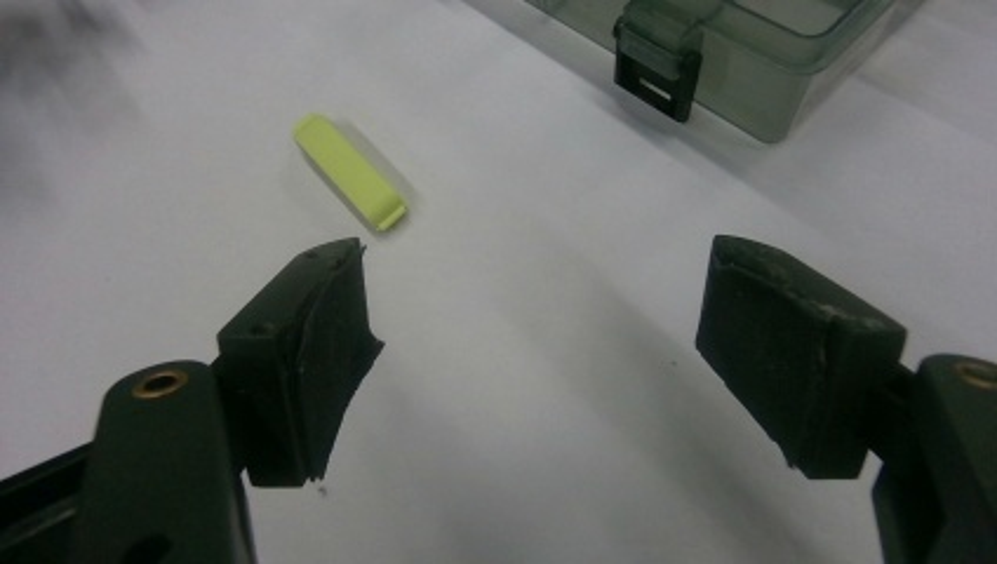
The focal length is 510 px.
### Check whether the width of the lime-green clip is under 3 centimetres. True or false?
true

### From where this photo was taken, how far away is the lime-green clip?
17.1 centimetres

